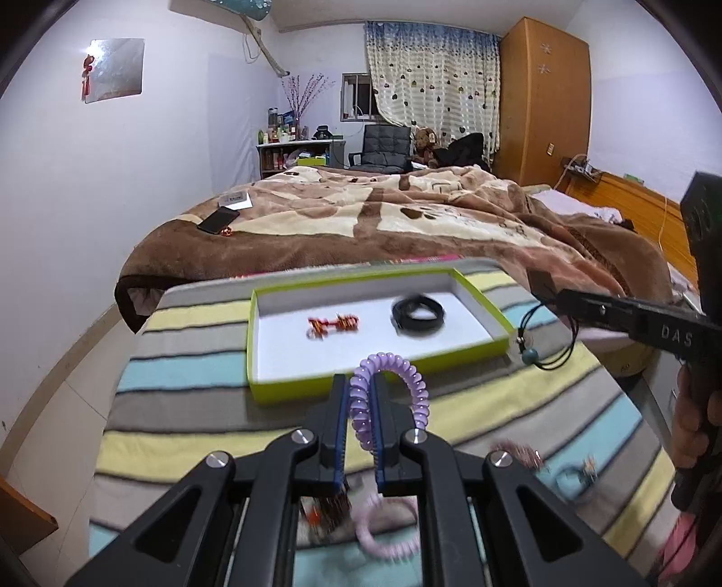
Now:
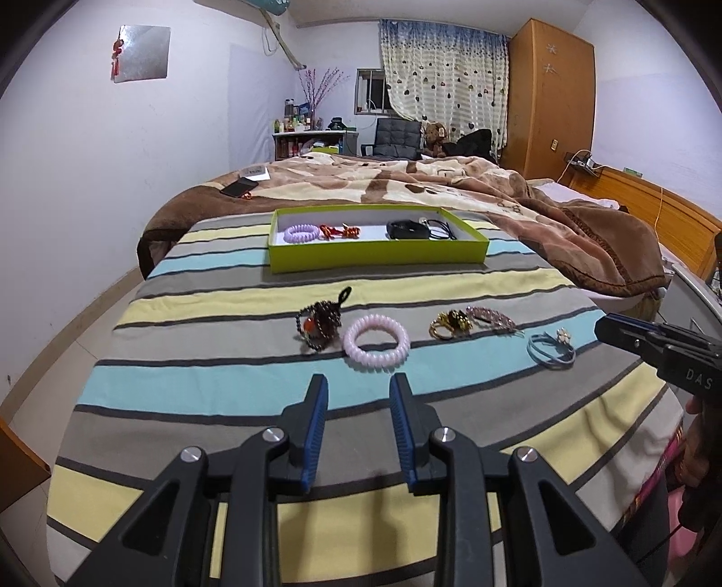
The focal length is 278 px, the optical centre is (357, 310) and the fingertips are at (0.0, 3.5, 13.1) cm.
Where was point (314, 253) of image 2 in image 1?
[305, 385]
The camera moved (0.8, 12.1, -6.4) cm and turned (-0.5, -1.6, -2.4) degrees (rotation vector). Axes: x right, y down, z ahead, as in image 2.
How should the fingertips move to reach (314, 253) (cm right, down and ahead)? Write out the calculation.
In image 1: (305, 385)
Lens distortion: small
Without the rotation = (305, 385) rotated by (0.5, 1.6, 2.4) degrees = (310, 380)
Shift in y = 380 - 253 = 127 px
Pixels from centre = 380 - 310 = 70 px
Depth = (focal length × move down - pixels from centre × move ahead) / shift = (278 × 12.1 - 70 × (-6.4)) / 127 = (3363.8 - (-448)) / 127 = 3811.8 / 127 = 30.0 cm
Right of the camera ≈ -4.7 cm
Down from the camera ≈ -6.3 cm
Offset = (right, down, depth) - fingertips = (-4.7, -6.3, 30.0) - (0.0, 3.5, 13.1) = (-4.7, -9.8, 16.9) cm
Would closing now pinch that exact spot? no
